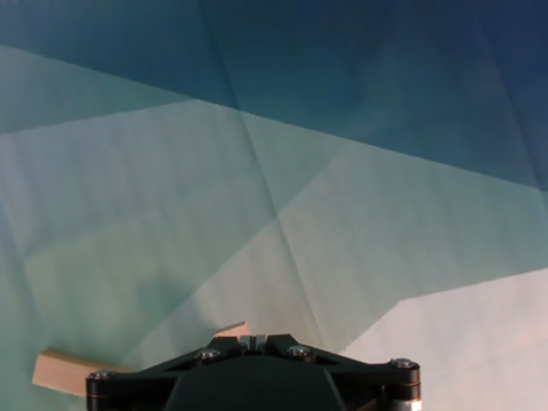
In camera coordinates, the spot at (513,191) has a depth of 42.8 cm.
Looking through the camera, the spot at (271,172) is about 42.8 cm away.
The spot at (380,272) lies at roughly 42.8 cm from the camera.
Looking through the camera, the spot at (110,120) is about 42.7 cm away.
